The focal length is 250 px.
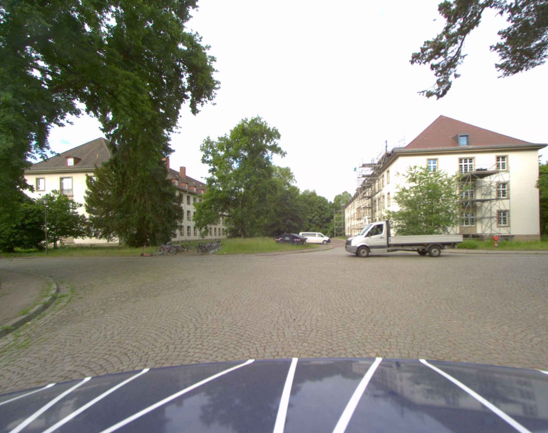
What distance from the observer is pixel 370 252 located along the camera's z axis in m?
14.9

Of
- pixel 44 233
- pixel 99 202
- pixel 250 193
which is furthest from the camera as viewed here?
pixel 250 193

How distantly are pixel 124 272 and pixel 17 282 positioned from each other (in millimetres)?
3655

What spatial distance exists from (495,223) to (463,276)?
1144 inches

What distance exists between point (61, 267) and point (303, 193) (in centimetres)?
5999

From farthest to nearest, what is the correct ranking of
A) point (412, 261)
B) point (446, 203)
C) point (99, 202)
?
point (99, 202) > point (446, 203) > point (412, 261)

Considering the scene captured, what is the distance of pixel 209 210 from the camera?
43281 millimetres

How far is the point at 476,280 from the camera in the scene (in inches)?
311

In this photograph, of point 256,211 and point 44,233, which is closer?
point 44,233

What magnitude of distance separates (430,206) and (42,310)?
28.8 meters

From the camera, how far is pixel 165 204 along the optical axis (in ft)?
97.1

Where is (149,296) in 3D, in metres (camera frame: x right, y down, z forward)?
(-3.71, 2.42, 7.71)

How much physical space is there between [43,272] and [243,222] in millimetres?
31632

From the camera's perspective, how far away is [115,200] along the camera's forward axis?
87.8 ft

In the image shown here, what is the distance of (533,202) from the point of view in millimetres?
28421

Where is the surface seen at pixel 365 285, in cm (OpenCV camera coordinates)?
(299, 224, 767)

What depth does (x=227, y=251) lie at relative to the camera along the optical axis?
22.6m

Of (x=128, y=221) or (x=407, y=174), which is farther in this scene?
(x=407, y=174)

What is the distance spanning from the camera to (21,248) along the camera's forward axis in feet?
86.3

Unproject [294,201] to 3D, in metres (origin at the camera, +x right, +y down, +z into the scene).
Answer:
(6.01, -4.09, 68.93)

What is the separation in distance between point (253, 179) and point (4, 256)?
1133 inches

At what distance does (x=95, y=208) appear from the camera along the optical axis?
28202 mm

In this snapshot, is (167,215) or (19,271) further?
(167,215)
